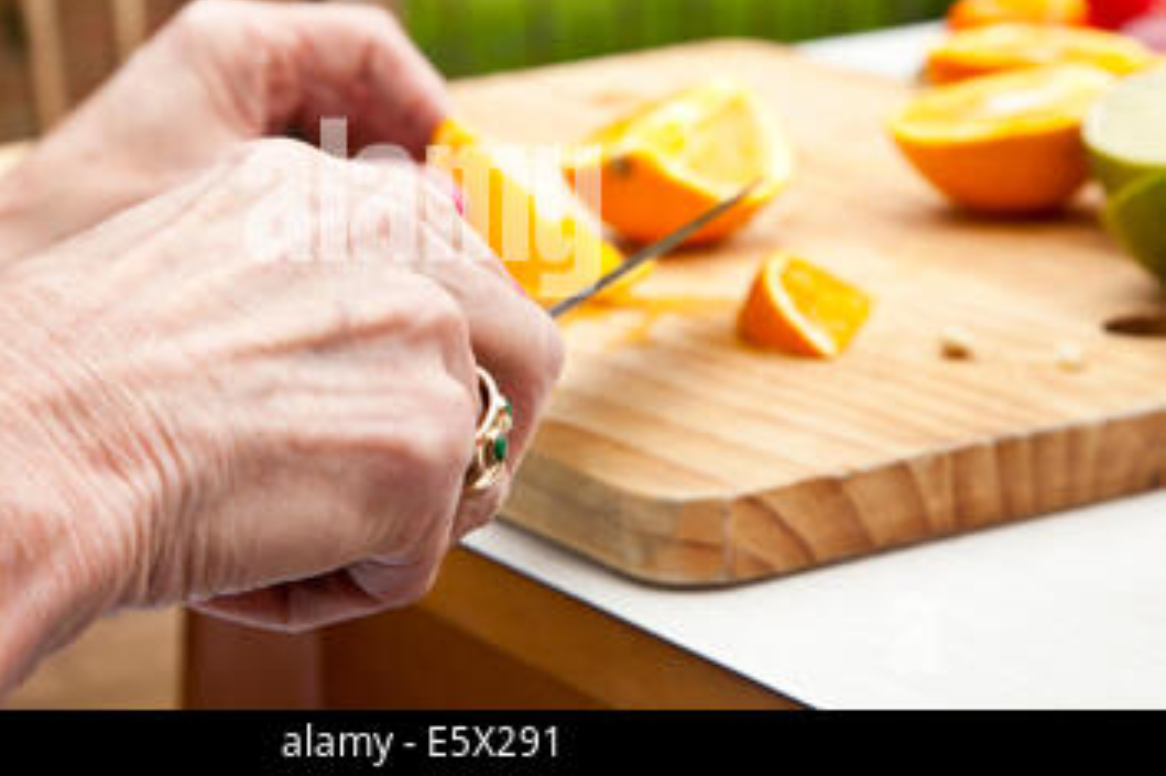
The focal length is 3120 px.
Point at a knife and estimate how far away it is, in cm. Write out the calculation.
Pixel: (652, 252)
Endpoints: (553, 315), (758, 183)
Span in pixels = sqrt((758 - 553)^2 + (315 - 183)^2) = 244 px
Actual span: about 6.3 cm
Distance = focal length * actual span / span in pixels = 3120 * 6.3 / 244 = 80.6 cm
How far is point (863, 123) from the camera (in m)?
1.06
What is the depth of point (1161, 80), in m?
0.90
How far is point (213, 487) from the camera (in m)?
0.66
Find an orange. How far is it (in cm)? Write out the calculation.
Pixel: (685, 163)
Endpoints: (576, 186), (784, 137)
Span in pixels = sqrt((784 - 576)^2 + (186 - 137)^2) = 214 px
Actual span: about 6.2 cm
Distance = focal length * actual span / span in pixels = 3120 * 6.2 / 214 = 90.4 cm
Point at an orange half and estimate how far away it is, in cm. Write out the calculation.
Pixel: (1002, 137)
Endpoints: (903, 153), (1111, 84)
Span in pixels = sqrt((1111 - 903)^2 + (153 - 84)^2) = 219 px
Actual span: about 6.6 cm
Distance = focal length * actual span / span in pixels = 3120 * 6.6 / 219 = 94.0 cm
